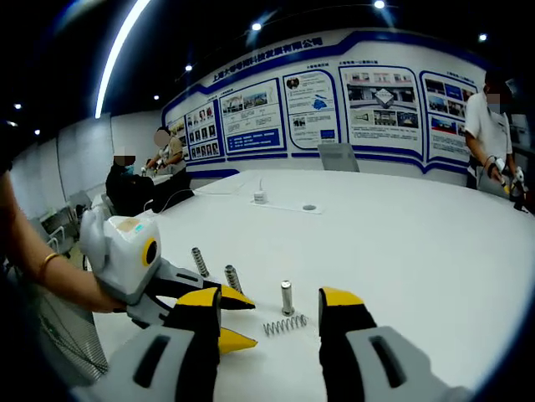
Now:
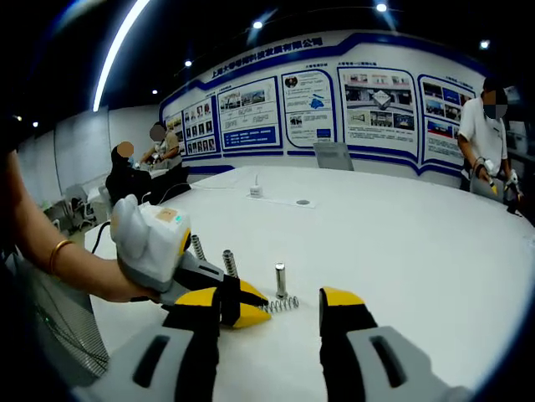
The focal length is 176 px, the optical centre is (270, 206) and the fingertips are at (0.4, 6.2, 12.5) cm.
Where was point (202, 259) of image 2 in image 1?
[203, 271]
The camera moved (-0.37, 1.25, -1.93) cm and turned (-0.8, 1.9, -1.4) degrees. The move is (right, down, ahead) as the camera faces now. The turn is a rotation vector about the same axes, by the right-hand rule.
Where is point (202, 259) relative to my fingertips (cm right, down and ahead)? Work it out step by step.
Match in image 1: (203, 271)
Lens distortion: small
With the camera's turn undone = (203, 271) rotated by (0.8, -1.9, 1.4) degrees = (195, 267)
Shift in y = 267 - 259 = 8 px, too small to triangulate
Depth by eye ~ 29.6 cm
Right of the camera ~ -12.5 cm
Down from the camera ~ 9.6 cm
From the fingertips = (right, down, depth) - fingertips = (-12.5, 9.6, 29.6) - (0.4, 6.2, 12.5) = (-12.9, 3.4, 17.1) cm
Between the fingers? no
